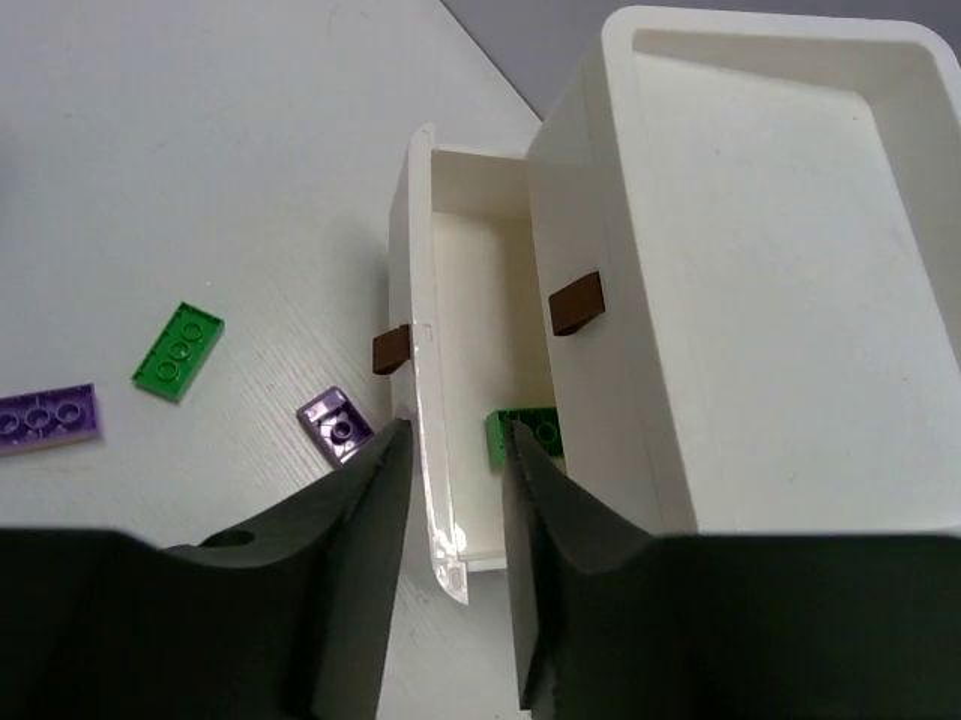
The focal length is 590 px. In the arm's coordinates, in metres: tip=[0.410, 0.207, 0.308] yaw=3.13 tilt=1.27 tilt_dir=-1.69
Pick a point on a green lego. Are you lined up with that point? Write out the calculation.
Green lego: at (182, 348)
Going straight down, the gripper lands at: (342, 533)
Gap right in the picture ~ -0.120 m
Gap up in the picture ~ 0.119 m
Picture right, in the arm's axes = (cos(yaw), sin(yaw)) = (cos(3.13), sin(3.13)) = (-1.000, 0.012)
Picture up, in the arm's axes = (-sin(yaw), cos(yaw)) = (-0.012, -1.000)
Move = gap right * picture right + gap up * picture up = -0.120 * (-1.000, 0.012) + 0.119 * (-0.012, -1.000) = (0.119, -0.120) m
Target = tip + move = (0.410, 0.207) + (0.119, -0.120) = (0.529, 0.087) m
Length of the move = sqrt(0.119**2 + (-0.120)**2) = 0.169 m
Lined up (within 0.02 m)? 0.169 >= 0.02, so no
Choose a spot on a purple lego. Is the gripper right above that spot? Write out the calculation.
Purple lego: at (38, 420)
Going straight down, the gripper lands at: (342, 533)
Gap right in the picture ~ -0.193 m
Gap up in the picture ~ 0.059 m
Picture right, in the arm's axes = (cos(yaw), sin(yaw)) = (cos(3.13), sin(3.13)) = (-1.000, 0.012)
Picture up, in the arm's axes = (-sin(yaw), cos(yaw)) = (-0.012, -1.000)
Move = gap right * picture right + gap up * picture up = -0.193 * (-1.000, 0.012) + 0.059 * (-0.012, -1.000) = (0.192, -0.061) m
Target = tip + move = (0.410, 0.207) + (0.192, -0.061) = (0.602, 0.146) m
Length of the move = sqrt(0.192**2 + (-0.061)**2) = 0.201 m
Lined up (within 0.02 m)? 0.201 >= 0.02, so no
